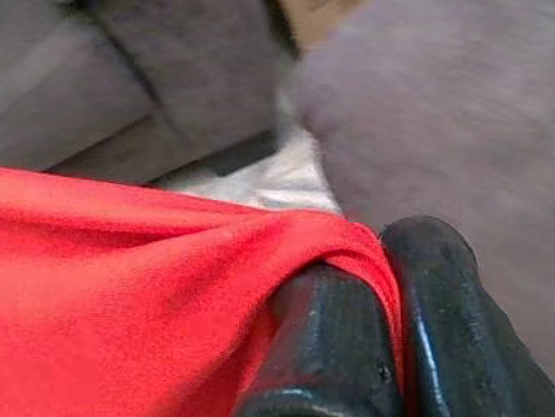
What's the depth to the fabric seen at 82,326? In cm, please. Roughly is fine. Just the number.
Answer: 11
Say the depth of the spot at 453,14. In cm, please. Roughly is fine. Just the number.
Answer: 27
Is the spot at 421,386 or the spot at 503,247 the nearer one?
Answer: spot at 421,386
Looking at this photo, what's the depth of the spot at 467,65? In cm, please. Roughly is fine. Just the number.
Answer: 25
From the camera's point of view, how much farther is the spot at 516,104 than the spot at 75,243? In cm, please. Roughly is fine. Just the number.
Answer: 12
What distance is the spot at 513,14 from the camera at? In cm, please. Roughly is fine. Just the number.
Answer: 25
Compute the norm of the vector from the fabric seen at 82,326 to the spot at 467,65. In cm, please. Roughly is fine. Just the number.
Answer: 21
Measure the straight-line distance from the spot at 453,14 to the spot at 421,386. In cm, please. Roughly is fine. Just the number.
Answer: 24
